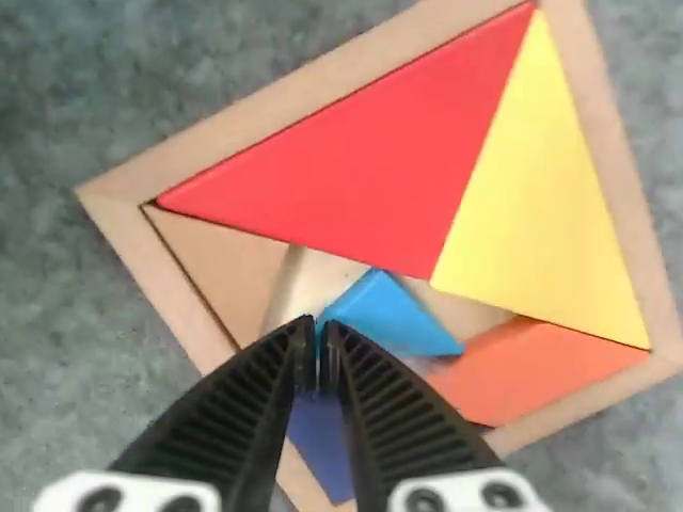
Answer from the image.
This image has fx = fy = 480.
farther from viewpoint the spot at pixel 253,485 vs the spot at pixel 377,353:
the spot at pixel 377,353
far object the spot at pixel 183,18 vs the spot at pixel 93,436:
the spot at pixel 93,436
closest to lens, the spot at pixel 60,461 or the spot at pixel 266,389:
the spot at pixel 266,389
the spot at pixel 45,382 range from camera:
12.9 cm
